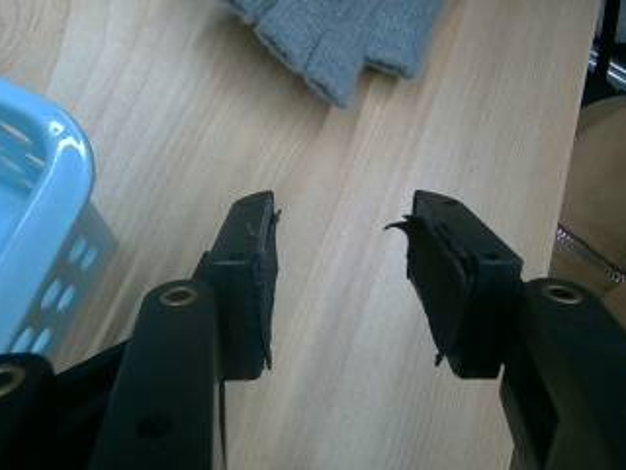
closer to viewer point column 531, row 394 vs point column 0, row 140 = point column 531, row 394
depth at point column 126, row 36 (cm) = 19
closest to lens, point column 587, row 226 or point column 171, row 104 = point column 171, row 104
